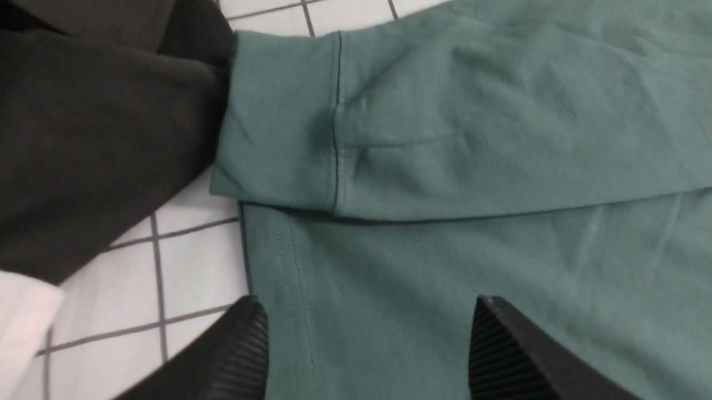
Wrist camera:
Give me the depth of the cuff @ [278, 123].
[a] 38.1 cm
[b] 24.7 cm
[b]
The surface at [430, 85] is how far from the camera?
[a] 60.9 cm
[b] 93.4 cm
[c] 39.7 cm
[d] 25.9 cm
[d]
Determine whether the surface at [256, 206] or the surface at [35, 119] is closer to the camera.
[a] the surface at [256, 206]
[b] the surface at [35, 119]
[b]
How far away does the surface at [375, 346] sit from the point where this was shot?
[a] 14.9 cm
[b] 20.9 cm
[b]
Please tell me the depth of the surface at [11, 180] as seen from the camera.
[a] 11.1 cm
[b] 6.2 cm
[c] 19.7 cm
[c]
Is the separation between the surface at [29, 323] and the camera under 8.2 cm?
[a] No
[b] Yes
[a]
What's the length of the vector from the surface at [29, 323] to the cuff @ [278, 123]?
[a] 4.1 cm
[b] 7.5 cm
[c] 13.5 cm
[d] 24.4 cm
[c]
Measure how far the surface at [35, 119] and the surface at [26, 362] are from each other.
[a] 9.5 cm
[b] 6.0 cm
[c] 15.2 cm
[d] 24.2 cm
[a]
